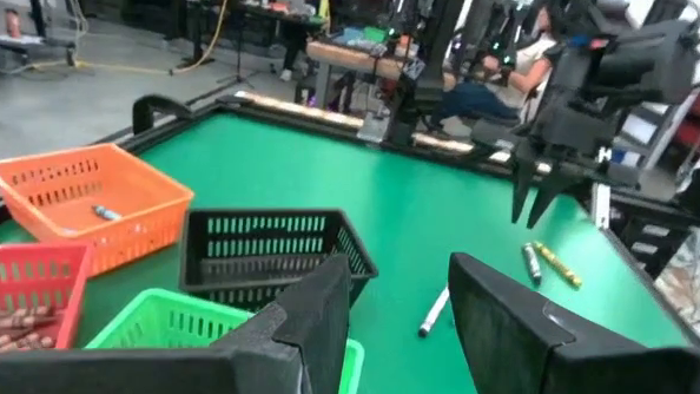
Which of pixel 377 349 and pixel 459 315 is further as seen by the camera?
pixel 377 349

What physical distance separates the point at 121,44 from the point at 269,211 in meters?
4.009

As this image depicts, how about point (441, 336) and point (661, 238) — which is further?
point (661, 238)

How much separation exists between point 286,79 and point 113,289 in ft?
10.204

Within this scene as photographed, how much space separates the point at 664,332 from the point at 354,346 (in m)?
0.410

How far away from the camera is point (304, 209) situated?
411mm

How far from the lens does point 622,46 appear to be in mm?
371

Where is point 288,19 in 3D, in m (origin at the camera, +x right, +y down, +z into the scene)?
(-0.450, -1.294, 2.815)

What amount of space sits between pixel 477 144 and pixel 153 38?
4.220 meters

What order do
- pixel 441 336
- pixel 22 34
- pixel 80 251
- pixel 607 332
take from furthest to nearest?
pixel 22 34 → pixel 441 336 → pixel 80 251 → pixel 607 332

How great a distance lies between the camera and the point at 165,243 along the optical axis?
15.05 inches

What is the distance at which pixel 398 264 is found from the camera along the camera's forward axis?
0.453 metres

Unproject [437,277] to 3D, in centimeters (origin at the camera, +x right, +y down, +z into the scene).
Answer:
(10.4, 9.6, 44.9)

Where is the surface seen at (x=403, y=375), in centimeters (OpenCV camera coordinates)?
(4.5, 14.9, 31.5)

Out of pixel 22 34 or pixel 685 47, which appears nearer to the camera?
pixel 685 47

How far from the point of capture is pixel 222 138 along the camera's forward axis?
27.08 inches

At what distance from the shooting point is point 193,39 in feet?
11.095

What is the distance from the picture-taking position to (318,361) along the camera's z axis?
6.9 cm

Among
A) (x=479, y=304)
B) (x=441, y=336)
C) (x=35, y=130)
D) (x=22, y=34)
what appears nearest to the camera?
(x=479, y=304)

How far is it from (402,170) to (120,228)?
52.1cm

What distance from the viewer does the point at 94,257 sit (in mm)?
318

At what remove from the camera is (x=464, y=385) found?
31.8cm

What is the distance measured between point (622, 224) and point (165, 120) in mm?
893
